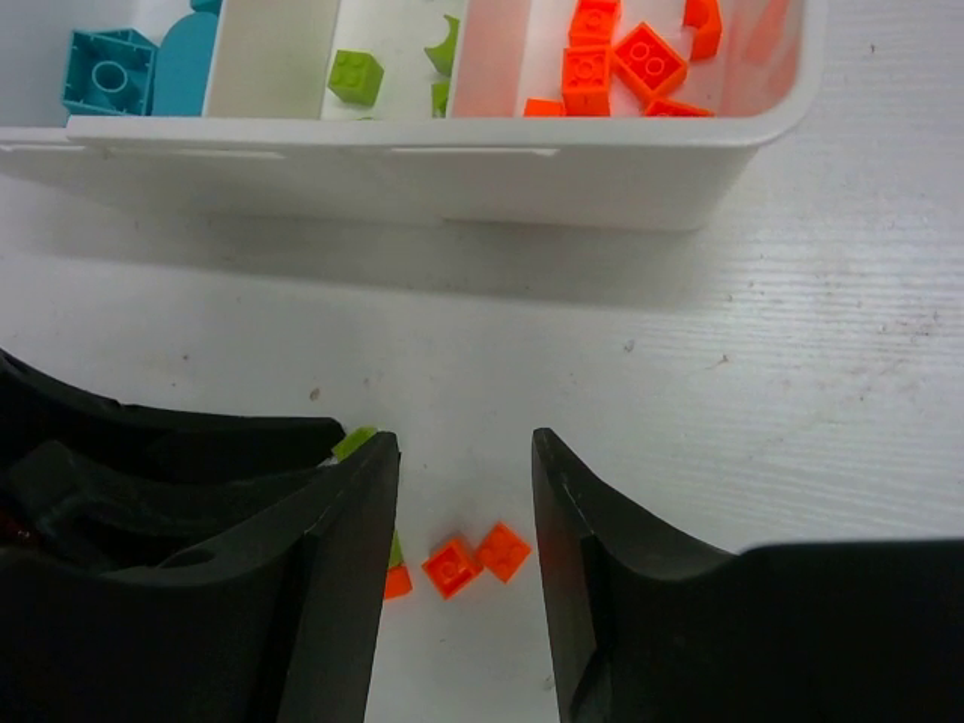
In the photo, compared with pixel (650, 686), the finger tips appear higher.
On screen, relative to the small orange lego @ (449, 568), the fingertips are higher.
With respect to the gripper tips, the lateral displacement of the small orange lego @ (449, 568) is 8 millimeters left.
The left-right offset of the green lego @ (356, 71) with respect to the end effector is 45 millimeters left.
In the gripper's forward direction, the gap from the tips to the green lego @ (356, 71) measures 161 millimeters.
